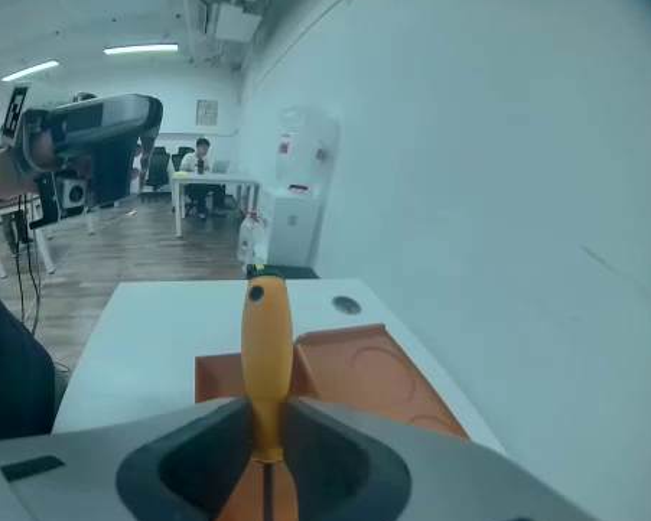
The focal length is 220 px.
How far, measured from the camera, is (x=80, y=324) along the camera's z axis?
2.688 ft

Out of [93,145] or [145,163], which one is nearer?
[93,145]

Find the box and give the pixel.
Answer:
[370, 371]

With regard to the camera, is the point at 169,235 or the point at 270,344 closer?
the point at 270,344

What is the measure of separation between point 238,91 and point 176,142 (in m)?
1.58

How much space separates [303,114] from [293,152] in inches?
7.78

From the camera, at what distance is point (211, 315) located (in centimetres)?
33.7

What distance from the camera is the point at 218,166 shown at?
8.607 ft

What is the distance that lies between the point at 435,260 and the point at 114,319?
83.0 centimetres

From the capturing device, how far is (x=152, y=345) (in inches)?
9.39

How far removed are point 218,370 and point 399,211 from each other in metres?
0.79

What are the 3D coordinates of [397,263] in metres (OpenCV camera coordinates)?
(0.268, 0.008, 0.822)

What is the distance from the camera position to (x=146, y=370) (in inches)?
7.96

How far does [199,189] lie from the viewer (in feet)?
9.56

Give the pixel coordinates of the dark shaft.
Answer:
[267,510]

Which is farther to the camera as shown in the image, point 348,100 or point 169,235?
point 169,235

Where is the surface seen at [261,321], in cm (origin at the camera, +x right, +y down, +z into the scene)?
(-3.0, 3.0, 10.0)

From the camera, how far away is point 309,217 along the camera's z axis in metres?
1.26

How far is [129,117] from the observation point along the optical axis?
4.05 inches

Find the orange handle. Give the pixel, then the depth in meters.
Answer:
[264,349], 0.096 meters
